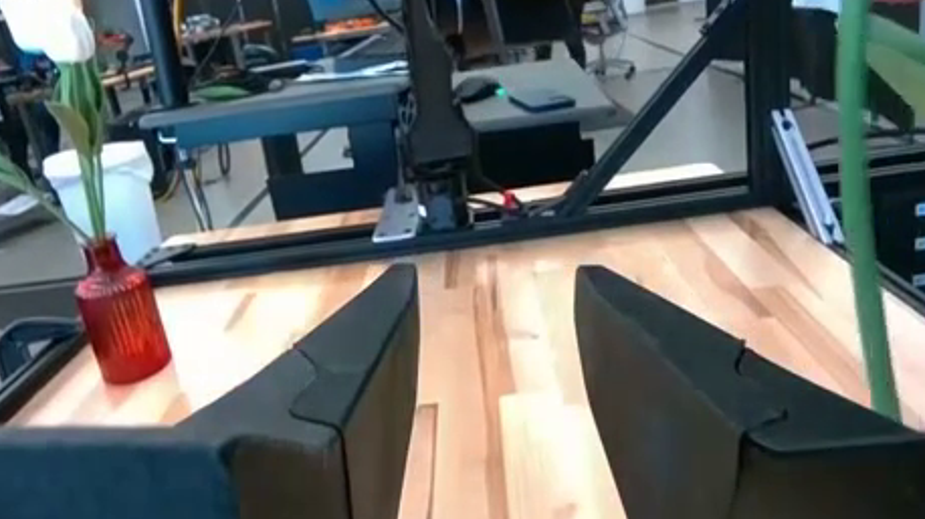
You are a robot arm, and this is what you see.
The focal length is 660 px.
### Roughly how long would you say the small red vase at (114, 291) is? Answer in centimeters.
12.5

